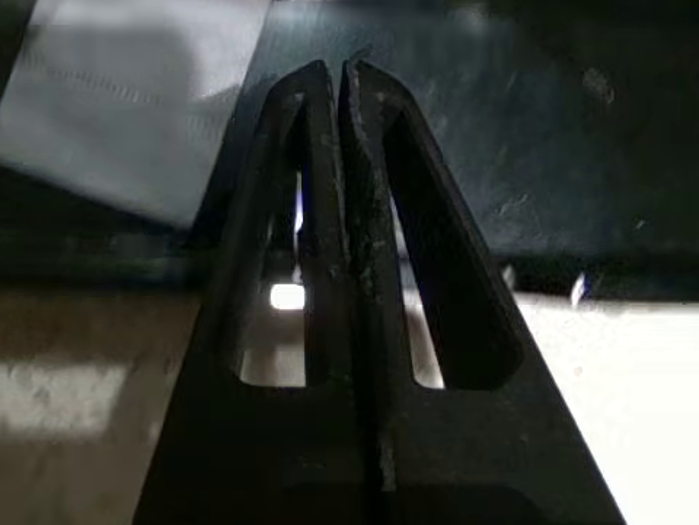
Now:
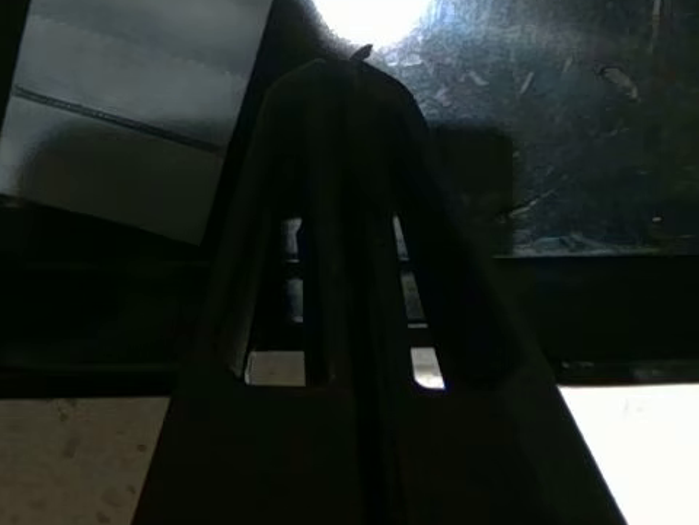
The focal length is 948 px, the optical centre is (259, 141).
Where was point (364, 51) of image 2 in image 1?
hidden
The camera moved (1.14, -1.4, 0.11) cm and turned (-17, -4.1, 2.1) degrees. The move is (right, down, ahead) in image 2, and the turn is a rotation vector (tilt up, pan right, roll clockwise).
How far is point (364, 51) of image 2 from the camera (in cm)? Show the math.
Match in image 1: hidden, so can't triangulate
Depth ≈ 17.3 cm
